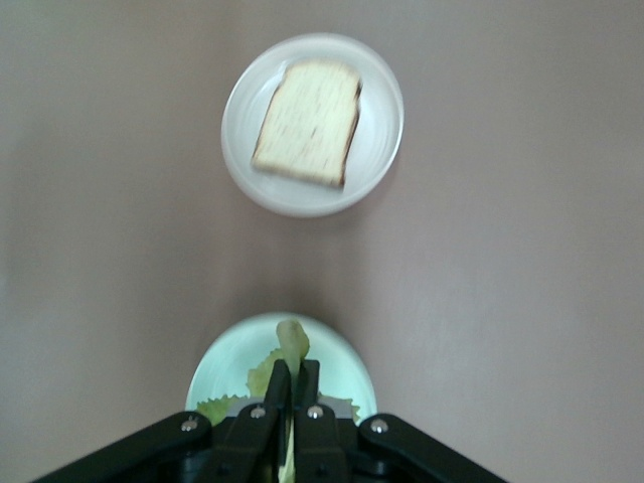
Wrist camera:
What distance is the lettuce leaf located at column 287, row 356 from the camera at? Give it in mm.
156 mm.
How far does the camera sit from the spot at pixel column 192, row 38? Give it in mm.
480 mm.
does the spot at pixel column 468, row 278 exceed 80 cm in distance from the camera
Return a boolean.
False
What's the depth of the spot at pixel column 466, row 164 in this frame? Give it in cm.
41.7 cm.
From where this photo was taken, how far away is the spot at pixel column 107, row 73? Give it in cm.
49.3 cm.
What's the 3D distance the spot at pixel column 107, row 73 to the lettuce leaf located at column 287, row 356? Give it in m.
0.502 m.
